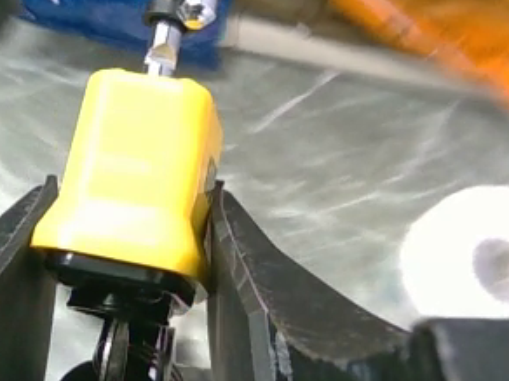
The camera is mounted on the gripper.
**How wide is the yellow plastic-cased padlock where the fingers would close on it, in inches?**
~1.0 in

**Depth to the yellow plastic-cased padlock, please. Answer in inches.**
~4.5 in

